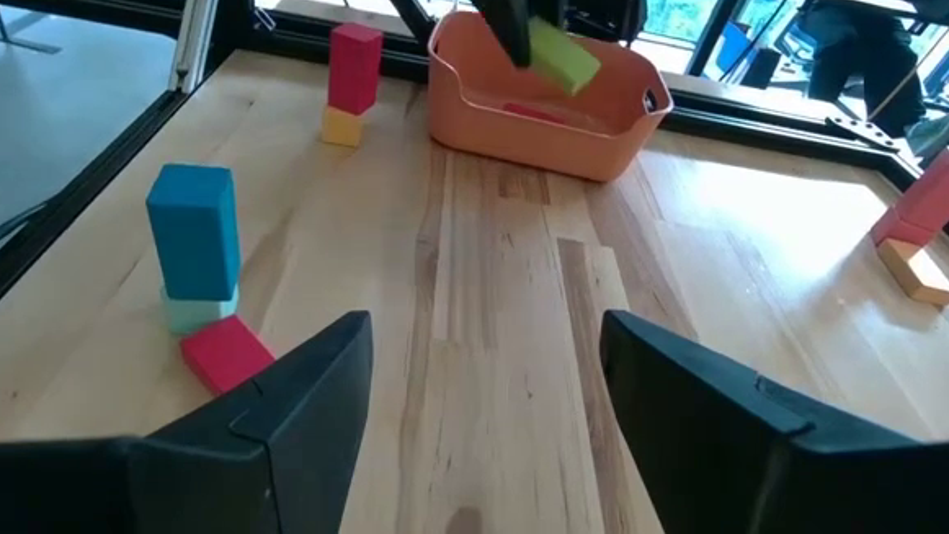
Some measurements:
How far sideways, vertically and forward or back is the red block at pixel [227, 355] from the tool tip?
left 116 mm / down 87 mm / forward 126 mm
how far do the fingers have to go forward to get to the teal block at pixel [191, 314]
141 mm
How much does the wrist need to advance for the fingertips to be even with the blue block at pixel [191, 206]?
118 mm
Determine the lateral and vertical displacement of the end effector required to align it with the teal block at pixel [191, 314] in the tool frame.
left 138 mm / down 72 mm
